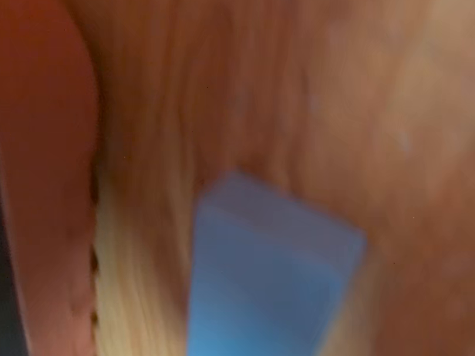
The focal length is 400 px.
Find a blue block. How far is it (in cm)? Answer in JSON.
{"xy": [278, 256], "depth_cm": 6.6}
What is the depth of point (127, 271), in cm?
11.6
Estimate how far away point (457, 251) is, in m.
0.067
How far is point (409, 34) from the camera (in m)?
0.055
